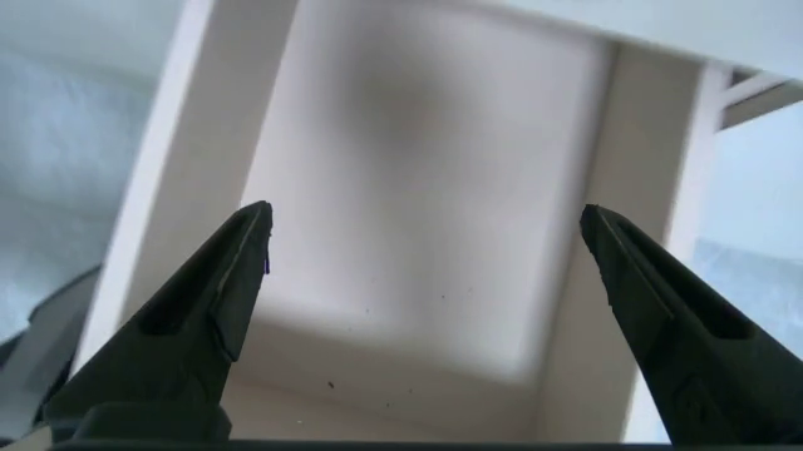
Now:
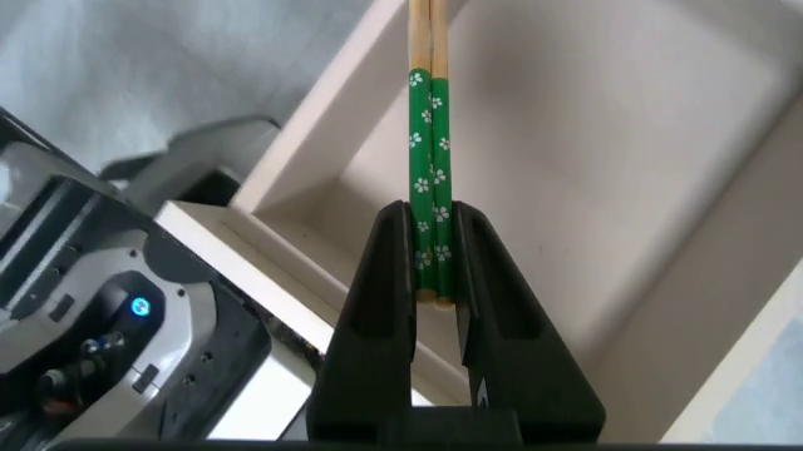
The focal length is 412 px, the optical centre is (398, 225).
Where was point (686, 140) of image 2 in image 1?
[541, 139]
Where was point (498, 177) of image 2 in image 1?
[377, 241]
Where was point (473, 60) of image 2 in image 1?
[308, 134]
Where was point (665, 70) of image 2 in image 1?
[496, 79]
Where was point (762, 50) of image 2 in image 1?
[571, 34]
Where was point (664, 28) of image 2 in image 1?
[479, 40]
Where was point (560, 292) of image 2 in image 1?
[482, 334]
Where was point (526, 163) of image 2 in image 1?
[400, 216]
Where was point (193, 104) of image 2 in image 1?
[61, 252]
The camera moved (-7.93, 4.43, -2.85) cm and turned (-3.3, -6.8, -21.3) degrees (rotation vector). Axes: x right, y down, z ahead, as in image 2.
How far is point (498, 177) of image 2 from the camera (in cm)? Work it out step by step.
Same point in image 1: (377, 241)
Lens distortion: small
With the camera's turn undone = (377, 241) rotated by (3.3, 6.8, 21.3) degrees = (425, 218)
Shift in x = 425 - 498 = -73 px
Pixels from centre = 425 - 398 = 27 px
Depth = (focal length * move right - pixels from centre * move ahead) / shift = (412 * (-7.93) - 27 * (-2.85)) / (-73) = (-3267.16 - (-76.95)) / (-73) = -3190.21 / (-73) = 43.7 cm
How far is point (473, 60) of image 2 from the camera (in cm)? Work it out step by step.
Same point in image 1: (308, 134)
Lens distortion: small
With the camera's turn undone = (308, 134) rotated by (3.3, 6.8, 21.3) degrees = (399, 93)
Shift in x = 399 - 473 = -74 px
Pixels from centre = 399 - 398 = 1 px
Depth = (focal length * move right - pixels from centre * move ahead) / shift = (412 * (-7.93) - 1 * (-2.85)) / (-74) = (-3267.16 - (-2.85)) / (-74) = -3264.31 / (-74) = 44.1 cm
